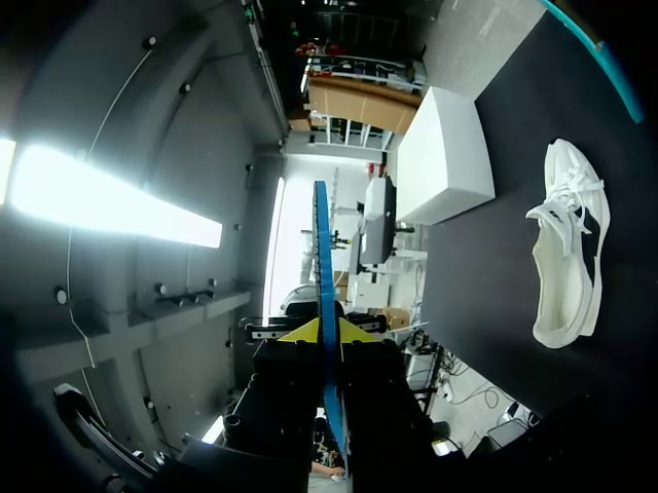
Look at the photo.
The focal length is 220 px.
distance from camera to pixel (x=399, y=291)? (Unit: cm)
326.7 centimeters
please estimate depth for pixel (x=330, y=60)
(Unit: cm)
246.5 centimeters
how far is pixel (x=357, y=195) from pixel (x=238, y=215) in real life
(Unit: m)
2.695 meters
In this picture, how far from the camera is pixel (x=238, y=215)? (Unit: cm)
445.6 centimeters
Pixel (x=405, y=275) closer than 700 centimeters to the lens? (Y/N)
Y
